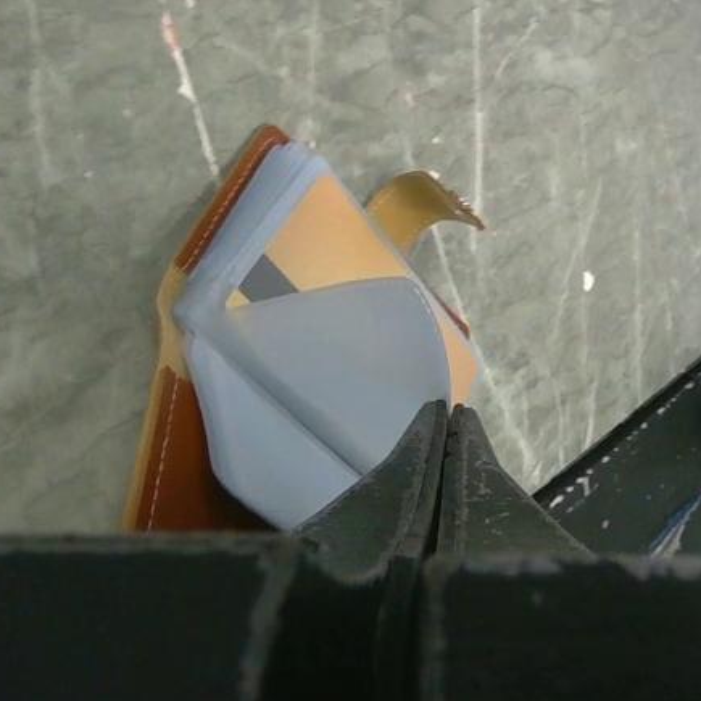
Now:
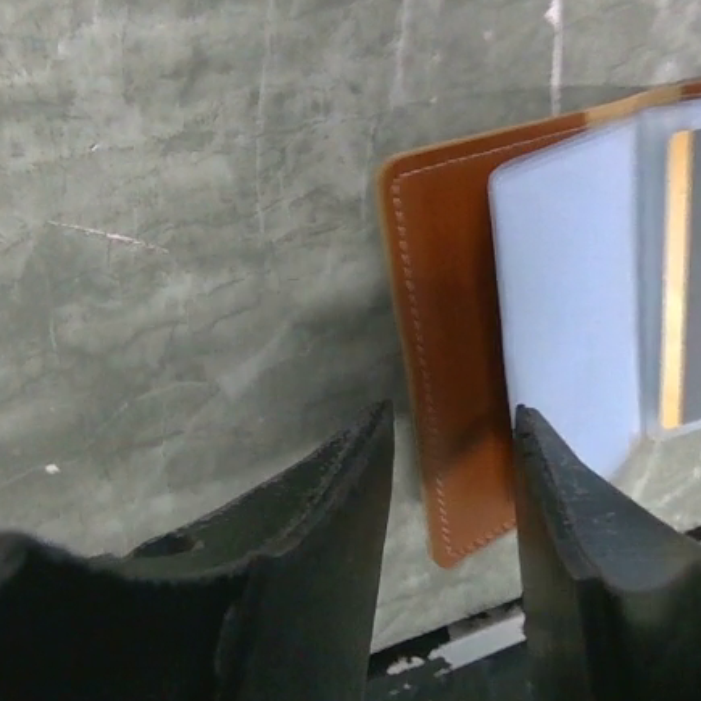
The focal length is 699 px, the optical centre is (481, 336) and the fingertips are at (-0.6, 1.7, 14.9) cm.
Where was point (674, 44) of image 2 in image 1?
[306, 105]
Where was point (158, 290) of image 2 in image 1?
out of view
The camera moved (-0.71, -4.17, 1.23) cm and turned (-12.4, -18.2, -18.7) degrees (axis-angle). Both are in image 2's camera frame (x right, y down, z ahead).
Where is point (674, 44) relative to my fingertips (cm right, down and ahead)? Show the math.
Same point in image 1: (306, 105)
Lens distortion: small
Without the rotation = (306, 105) rotated by (12.4, 18.2, 18.7) degrees = (639, -86)
Parallax in y = -86 − 44 = -130 px
Pixels from centre = -86 − 336 = -422 px
Depth = (focal length × move down − pixels from centre × move ahead) ÷ parallax = (699 × (-4.17) − (-422) × 1.23) ÷ (-130) = (-2914.83 − (-519.06)) ÷ (-130) = -2395.77 ÷ (-130) = 18.4 cm
Right of the camera = (x − centre x) × depth ÷ focal length = (674 − 481) × 18.4 ÷ 699 = 5.1 cm
Down from the camera = (y − centre y) × depth ÷ focal length = (44 − 336) × 18.4 ÷ 699 = -7.7 cm
Offset = (right, down, depth) − fingertips = (5.1, -7.7, 18.4) − (-0.6, 1.7, 14.9) = (5.7, -9.4, 3.5) cm
Between the fingers? no
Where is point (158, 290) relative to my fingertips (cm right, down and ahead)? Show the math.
Same point in image 1: out of view, so can't triangulate
Depth ≈ 14.4 cm
Right of the camera = (x − centre x) × depth ÷ focal length = (158 − 481) × 14.4 ÷ 699 = -6.7 cm
Down from the camera = (y − centre y) × depth ÷ focal length = (290 − 336) × 14.4 ÷ 699 = -0.9 cm
Offset = (right, down, depth) − fingertips = (-6.7, -0.9, 14.4) − (-0.6, 1.7, 14.9) = (-6.1, -2.6, -0.5) cm
Between the fingers? no
